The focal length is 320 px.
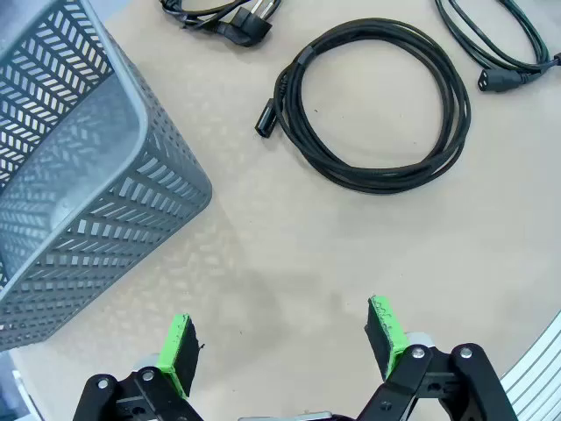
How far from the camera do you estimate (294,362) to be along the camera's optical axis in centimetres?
23.5

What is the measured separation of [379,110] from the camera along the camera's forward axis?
0.252 m

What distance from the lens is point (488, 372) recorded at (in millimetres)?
79

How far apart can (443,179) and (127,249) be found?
0.841ft

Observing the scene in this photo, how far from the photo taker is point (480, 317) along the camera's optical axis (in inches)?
8.78

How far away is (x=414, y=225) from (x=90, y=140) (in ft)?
1.055

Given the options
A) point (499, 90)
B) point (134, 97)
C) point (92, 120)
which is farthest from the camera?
point (92, 120)

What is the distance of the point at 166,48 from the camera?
0.934 ft

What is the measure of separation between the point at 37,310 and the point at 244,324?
0.559ft

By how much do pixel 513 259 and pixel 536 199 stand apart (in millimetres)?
63

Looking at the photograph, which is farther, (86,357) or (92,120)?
(92,120)

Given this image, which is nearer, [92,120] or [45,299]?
[45,299]

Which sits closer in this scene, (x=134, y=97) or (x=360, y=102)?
(x=134, y=97)

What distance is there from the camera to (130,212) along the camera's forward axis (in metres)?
0.174

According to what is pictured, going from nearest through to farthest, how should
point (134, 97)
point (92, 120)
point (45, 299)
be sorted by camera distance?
point (134, 97) → point (45, 299) → point (92, 120)

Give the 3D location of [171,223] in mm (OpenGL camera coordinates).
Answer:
(-88, 2, -233)

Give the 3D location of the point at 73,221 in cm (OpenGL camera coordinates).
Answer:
(-10.7, 0.2, -13.5)

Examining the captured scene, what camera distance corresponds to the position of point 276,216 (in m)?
0.250

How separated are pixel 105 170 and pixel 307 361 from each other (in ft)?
0.837

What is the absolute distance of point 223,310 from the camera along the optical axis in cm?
24.6

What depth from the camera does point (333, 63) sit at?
261 mm

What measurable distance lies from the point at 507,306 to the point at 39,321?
403 millimetres

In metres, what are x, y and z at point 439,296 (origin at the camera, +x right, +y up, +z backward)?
(0.123, -0.057, -0.229)
